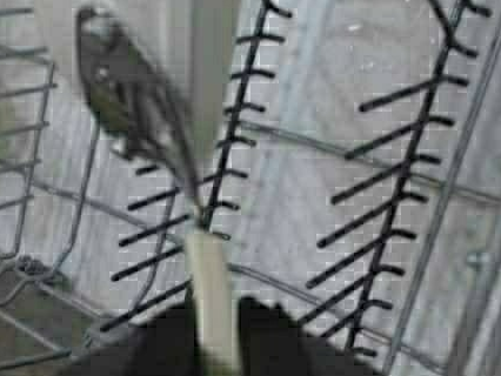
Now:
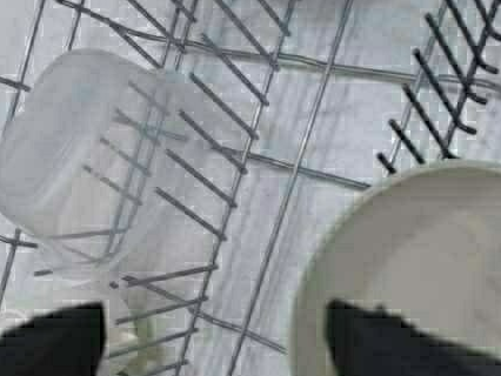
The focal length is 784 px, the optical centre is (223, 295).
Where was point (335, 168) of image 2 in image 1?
out of view
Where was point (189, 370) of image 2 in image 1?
[56, 138]
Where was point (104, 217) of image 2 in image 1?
out of view
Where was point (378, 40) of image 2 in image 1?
out of view
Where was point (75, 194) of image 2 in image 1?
out of view
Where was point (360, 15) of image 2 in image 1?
out of view
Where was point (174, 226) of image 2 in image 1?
out of view
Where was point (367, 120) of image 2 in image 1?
out of view
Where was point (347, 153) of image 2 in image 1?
out of view
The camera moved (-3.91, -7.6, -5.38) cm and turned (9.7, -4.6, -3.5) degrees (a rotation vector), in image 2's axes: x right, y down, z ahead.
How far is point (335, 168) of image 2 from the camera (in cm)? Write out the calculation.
Same point in image 1: out of view, so can't triangulate
Depth by eye ≈ 51.2 cm
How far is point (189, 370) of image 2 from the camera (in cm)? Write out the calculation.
Same point in image 1: (56, 138)
Lens distortion: small
With the camera's turn undone = (56, 138) rotated by (-9.7, 4.6, 3.5) degrees = (129, 266)
Shift in y = 266 - 370 = -104 px
Pixels from centre = 266 - 295 = -29 px
Depth = (focal length * move down - pixels from centre * move ahead) / shift = (784 * (-7.6) - (-29) * (-5.38)) / (-104) = (-5958.4 - 156.02) / (-104) = -6114.42 / (-104) = 58.8 cm
